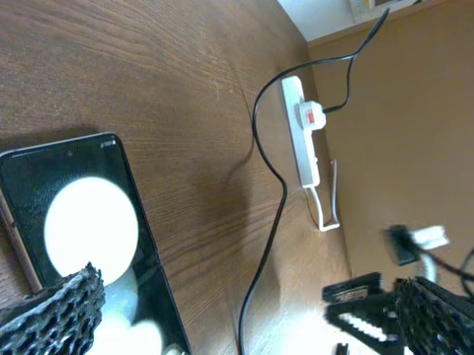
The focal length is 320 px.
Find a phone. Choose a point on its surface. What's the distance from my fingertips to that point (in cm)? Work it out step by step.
Where the fingertips would meet: at (253, 291), depth ≈ 9.5 cm
Phone: at (60, 182), depth ≈ 15.4 cm
Forward = object depth - fingertip depth = 15.4 - 9.5 = 5.9 cm
Right of the fingertips ≈ -9.4 cm
Down from the fingertips ≈ -3.2 cm
Distance = sqrt(forward^2 + right^2 + down^2) = sqrt(5.9^2 + (-9.4)^2 + (-3.2)^2) = 11.6 cm
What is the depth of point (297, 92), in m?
0.598
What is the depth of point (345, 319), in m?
0.312
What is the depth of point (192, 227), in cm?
25.5
